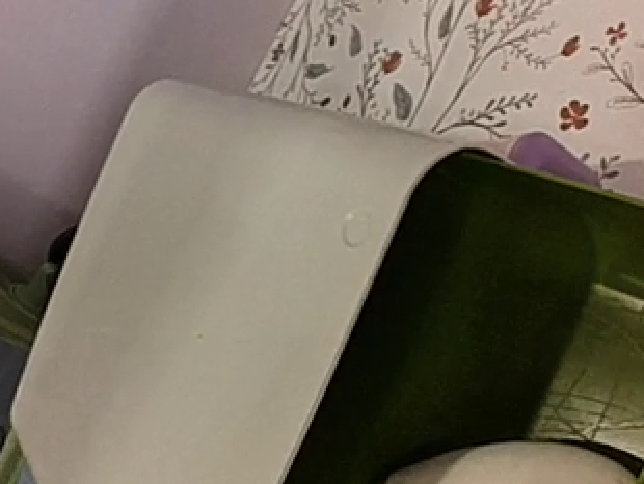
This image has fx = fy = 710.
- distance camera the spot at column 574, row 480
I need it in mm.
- Around 165 millimetres.
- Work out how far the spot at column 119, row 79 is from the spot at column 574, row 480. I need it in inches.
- Around 17.8 inches.
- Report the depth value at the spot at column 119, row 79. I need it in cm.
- Around 51.7 centimetres.
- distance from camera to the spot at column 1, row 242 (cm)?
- Around 51.8 centimetres.
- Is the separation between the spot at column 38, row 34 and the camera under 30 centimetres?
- No.
